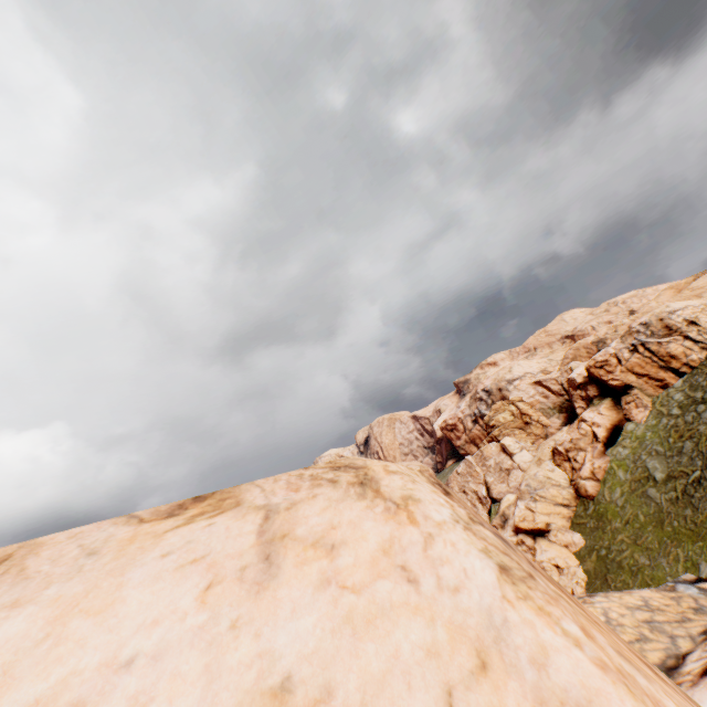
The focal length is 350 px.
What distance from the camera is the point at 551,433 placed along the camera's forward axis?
139 ft

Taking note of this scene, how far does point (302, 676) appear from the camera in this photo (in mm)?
2725

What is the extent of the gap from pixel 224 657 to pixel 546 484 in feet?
125

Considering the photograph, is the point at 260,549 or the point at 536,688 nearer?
the point at 536,688

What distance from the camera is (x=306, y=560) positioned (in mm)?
3809

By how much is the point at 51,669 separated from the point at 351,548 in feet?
8.64

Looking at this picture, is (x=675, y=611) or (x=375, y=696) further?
(x=675, y=611)

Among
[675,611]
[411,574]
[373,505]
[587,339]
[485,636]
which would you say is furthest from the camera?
[587,339]

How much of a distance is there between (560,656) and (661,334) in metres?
39.9

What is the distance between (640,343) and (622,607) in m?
34.1

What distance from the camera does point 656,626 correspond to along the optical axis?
624 centimetres

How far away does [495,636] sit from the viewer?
3.17 meters

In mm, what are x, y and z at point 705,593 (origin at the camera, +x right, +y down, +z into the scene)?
(6773, 4625, 6805)

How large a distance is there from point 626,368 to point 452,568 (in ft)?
127

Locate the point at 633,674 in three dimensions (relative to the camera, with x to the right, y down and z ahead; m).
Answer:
(2.54, 2.91, 3.21)

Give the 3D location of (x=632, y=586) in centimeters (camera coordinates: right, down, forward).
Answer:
(1806, 1506, 2289)

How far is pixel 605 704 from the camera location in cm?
272

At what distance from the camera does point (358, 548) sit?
4.04m

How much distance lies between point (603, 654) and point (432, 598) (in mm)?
1575

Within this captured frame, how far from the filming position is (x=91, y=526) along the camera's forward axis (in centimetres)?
419

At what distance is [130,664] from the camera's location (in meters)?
2.70

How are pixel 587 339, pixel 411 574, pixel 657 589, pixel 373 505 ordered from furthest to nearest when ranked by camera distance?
1. pixel 587 339
2. pixel 657 589
3. pixel 373 505
4. pixel 411 574

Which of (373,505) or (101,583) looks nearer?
(101,583)
